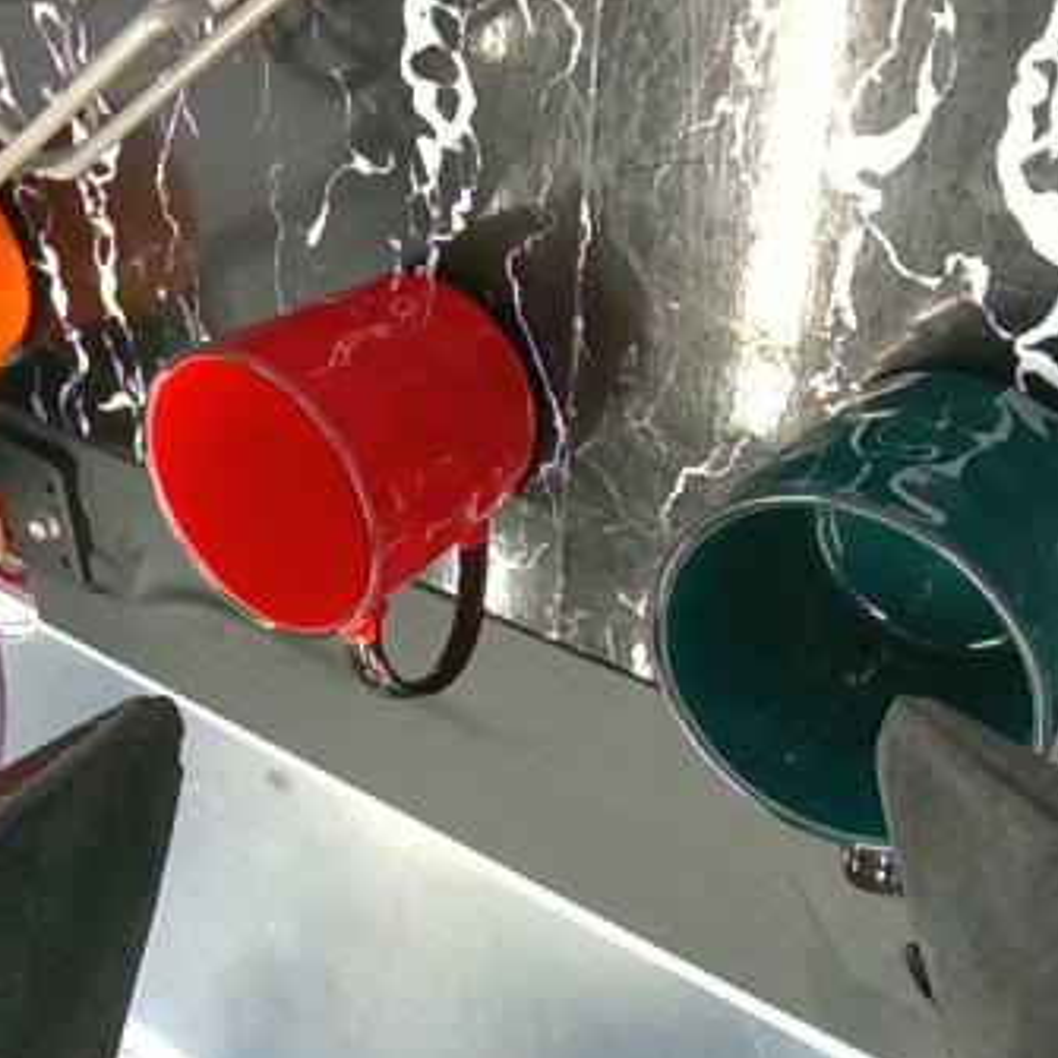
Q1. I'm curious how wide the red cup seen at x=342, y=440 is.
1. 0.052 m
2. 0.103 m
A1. 2

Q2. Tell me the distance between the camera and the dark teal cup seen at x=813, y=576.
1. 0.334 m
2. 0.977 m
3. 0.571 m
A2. 1

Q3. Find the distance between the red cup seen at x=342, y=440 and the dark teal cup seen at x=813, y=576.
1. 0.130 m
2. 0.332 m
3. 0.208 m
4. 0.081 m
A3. 1

